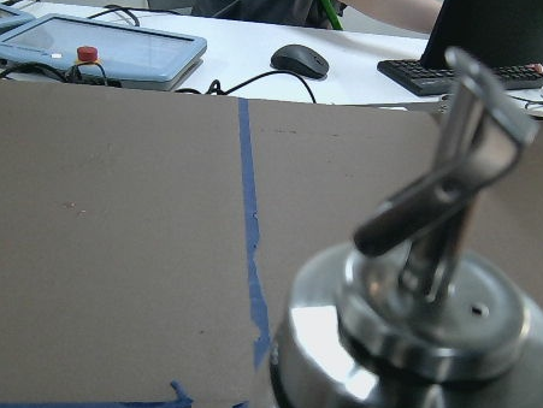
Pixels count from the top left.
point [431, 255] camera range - 5.7 inches
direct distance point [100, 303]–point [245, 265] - 3.7 inches
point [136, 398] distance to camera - 10.8 inches
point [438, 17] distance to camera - 24.7 inches
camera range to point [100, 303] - 12.8 inches
